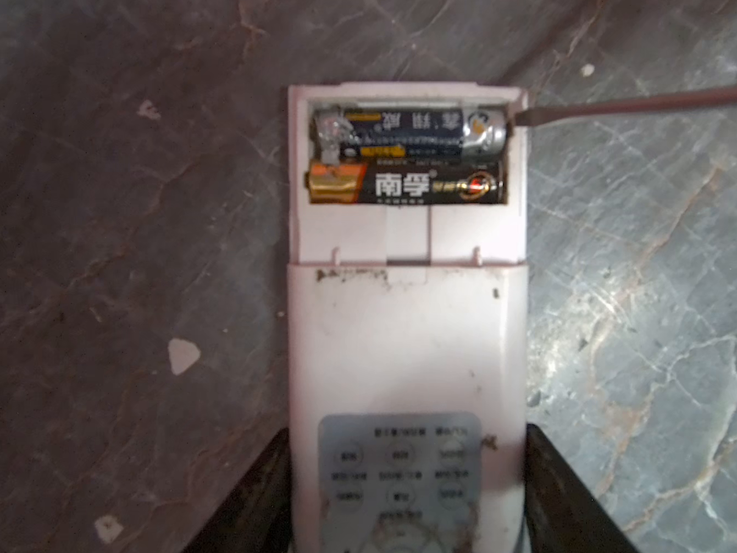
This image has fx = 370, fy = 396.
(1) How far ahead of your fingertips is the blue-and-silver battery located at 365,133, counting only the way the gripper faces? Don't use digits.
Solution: One inch.
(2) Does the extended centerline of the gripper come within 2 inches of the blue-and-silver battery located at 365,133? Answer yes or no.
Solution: No.
